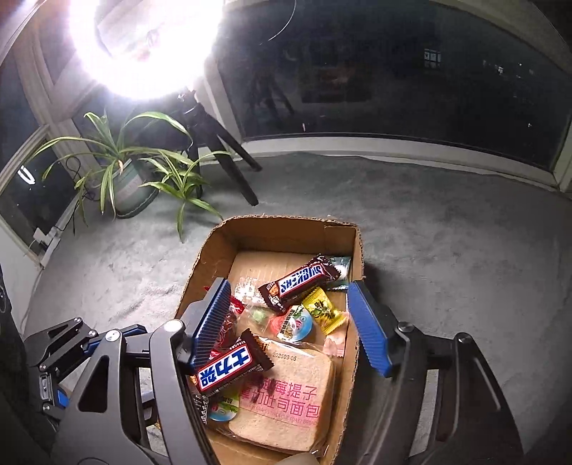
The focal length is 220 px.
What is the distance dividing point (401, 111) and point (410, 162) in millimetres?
134

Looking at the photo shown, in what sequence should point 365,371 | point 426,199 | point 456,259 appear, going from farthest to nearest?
point 426,199
point 456,259
point 365,371

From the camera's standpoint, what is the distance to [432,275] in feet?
0.738

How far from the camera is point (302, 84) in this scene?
390 millimetres

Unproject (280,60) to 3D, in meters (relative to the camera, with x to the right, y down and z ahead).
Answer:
(-0.013, -0.337, 0.352)

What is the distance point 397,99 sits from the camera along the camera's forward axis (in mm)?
369

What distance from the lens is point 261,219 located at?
250 millimetres

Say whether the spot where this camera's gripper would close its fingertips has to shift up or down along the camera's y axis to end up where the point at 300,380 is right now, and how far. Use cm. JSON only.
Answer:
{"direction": "down", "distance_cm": 8.9}

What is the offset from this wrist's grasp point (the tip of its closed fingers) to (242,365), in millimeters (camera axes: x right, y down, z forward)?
(-38, 76, 23)

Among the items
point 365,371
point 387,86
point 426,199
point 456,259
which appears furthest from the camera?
point 387,86

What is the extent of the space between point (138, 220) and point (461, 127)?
0.777m

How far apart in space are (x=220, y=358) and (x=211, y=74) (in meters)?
0.490

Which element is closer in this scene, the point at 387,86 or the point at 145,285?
the point at 145,285

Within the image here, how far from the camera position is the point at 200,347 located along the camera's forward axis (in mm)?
69

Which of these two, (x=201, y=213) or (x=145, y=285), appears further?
(x=201, y=213)

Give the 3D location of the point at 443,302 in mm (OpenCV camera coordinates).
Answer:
(184, 88, 200)

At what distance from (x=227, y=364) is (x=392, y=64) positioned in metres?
0.537

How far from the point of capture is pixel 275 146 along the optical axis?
444 millimetres

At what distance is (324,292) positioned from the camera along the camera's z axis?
0.709ft

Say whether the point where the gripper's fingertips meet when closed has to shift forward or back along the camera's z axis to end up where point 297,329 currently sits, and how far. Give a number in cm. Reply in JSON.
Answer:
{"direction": "forward", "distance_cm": 7.0}

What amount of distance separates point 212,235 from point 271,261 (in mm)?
80

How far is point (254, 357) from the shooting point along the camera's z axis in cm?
16.0

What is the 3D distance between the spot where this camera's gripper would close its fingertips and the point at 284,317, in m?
0.103

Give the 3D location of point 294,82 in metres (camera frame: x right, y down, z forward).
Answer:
(0.015, -0.305, 0.390)

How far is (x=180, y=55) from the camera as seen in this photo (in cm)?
17.7

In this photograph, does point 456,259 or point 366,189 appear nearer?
point 456,259

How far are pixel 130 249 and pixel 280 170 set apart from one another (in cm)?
34.1
